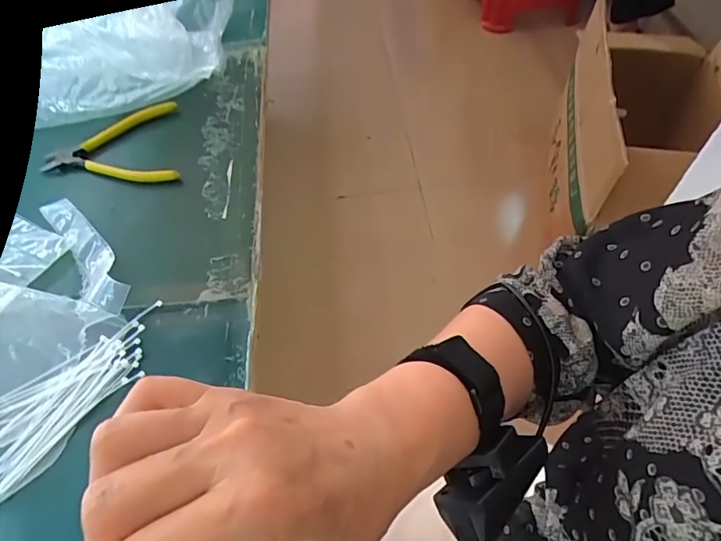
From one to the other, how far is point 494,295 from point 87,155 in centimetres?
44.9

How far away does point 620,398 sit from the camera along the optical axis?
298 millimetres

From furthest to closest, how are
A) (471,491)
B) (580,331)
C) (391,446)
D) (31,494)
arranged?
1. (31,494)
2. (580,331)
3. (471,491)
4. (391,446)

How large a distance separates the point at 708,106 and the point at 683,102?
2.83 inches

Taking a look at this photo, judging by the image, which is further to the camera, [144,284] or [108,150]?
[108,150]

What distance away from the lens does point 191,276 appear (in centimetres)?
43.8

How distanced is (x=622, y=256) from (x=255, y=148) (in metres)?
0.377

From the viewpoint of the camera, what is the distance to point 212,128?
0.547m

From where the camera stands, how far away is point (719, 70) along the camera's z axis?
1130 millimetres

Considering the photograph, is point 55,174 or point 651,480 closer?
point 651,480

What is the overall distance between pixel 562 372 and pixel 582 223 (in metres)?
0.755

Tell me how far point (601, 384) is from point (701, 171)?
1.580 ft

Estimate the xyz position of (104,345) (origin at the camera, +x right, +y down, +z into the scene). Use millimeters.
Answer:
(-208, 61, 395)

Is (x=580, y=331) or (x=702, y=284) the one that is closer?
(x=702, y=284)

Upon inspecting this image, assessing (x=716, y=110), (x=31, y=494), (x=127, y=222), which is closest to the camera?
(x=31, y=494)

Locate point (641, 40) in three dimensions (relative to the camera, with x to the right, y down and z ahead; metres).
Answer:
(0.706, -0.578, 1.219)

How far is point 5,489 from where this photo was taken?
340mm

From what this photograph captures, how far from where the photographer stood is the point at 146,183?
50.3 centimetres

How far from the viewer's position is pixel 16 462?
0.349 meters

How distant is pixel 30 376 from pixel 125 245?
13.8cm

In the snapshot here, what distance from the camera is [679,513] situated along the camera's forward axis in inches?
8.10

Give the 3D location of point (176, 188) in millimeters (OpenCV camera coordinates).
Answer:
(-192, -85, 505)

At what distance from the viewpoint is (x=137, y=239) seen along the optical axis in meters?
0.464
